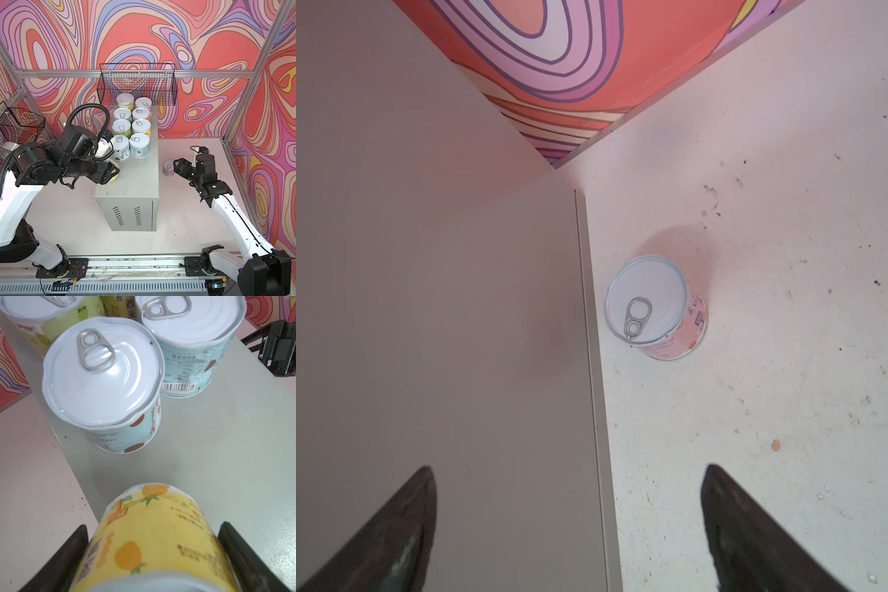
In this image, how far are the gripper's fingertips from the pink can near column 654, row 308, in mm?
Answer: 198 mm
